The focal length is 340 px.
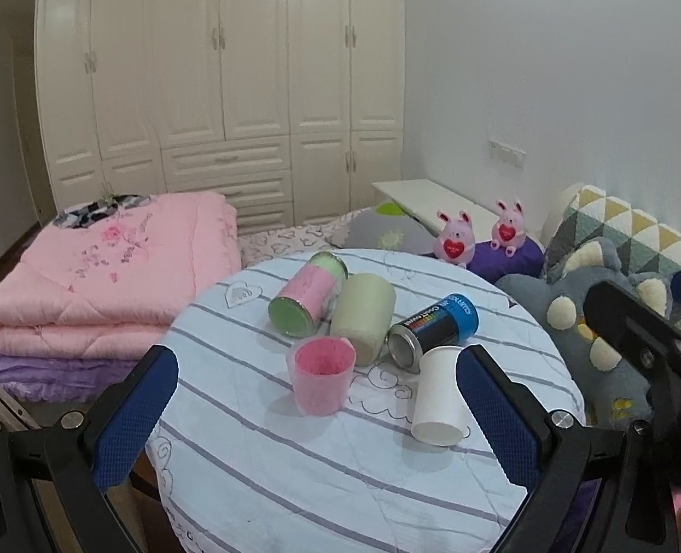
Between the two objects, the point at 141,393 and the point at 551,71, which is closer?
the point at 141,393

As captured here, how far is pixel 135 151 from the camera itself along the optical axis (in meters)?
1.61

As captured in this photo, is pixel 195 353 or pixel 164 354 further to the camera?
pixel 195 353

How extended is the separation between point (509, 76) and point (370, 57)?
3.244 feet

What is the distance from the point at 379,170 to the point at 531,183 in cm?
117.3

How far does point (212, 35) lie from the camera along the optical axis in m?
1.44

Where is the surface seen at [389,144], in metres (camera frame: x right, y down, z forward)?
(0.347, -0.893, 2.160)

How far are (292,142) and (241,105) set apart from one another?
396 millimetres

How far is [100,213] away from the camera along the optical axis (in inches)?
45.90

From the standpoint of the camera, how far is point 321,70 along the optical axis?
5.786 feet

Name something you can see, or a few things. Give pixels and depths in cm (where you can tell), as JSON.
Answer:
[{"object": "pink cup", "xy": [321, 375]}, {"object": "folded pink quilt", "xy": [115, 274], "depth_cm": 83.1}, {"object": "round striped table", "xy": [322, 482], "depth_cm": 27.0}, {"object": "white paper cup", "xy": [438, 394], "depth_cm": 30.1}, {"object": "pale green cup", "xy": [364, 318], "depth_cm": 39.5}]

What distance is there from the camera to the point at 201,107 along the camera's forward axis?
1643 millimetres

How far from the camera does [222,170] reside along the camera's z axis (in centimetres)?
187.1

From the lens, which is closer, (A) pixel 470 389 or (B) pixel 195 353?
(A) pixel 470 389

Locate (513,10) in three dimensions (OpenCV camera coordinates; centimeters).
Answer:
(80.4, -114.0, 98.5)

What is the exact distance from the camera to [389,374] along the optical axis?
39.4 cm

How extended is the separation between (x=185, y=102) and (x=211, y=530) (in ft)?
6.53

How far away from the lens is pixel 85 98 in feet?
4.34
